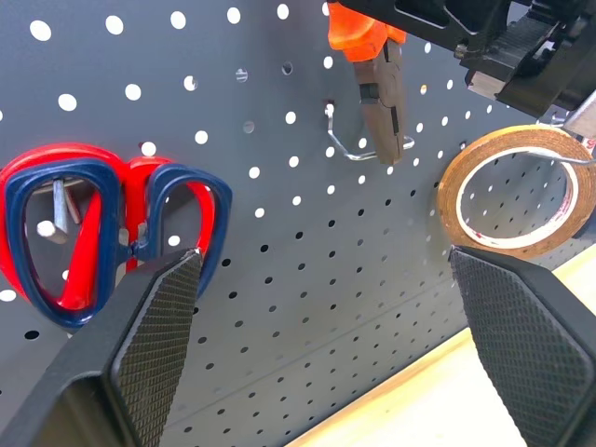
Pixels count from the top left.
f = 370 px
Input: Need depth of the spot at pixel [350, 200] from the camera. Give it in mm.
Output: About 223 mm
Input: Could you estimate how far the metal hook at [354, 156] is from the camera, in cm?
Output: About 20.3 cm
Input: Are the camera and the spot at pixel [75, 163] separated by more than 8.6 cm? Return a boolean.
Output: True
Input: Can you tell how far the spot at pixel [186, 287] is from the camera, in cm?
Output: About 9.2 cm
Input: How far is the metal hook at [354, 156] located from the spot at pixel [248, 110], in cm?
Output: About 6.7 cm
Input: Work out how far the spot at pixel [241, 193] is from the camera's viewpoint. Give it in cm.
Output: About 18.1 cm
